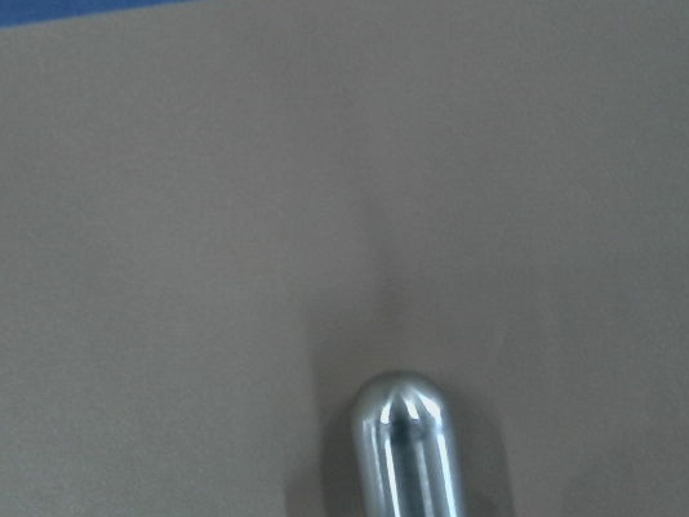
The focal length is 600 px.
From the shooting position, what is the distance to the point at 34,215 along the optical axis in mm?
154

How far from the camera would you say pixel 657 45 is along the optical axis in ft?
0.482

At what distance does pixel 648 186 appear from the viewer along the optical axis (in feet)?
0.493

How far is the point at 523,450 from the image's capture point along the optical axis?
0.515 ft

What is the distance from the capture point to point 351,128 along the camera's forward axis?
0.150m

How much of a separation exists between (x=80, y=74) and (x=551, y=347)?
0.451 feet

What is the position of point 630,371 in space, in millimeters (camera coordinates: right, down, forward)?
(74, 30, 155)

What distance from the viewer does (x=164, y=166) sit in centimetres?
15.2

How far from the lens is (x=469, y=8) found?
0.147 meters

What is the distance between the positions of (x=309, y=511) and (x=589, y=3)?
14.8cm

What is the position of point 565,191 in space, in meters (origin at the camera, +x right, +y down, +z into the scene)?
(0.056, -0.017, 0.151)

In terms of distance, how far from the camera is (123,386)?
0.517 ft

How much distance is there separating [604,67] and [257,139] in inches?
3.45

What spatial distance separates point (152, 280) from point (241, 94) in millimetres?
52

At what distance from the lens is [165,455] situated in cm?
15.9

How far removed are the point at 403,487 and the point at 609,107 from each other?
0.349ft

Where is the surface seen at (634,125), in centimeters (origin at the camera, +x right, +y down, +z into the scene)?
(7.2, -3.3, 14.9)
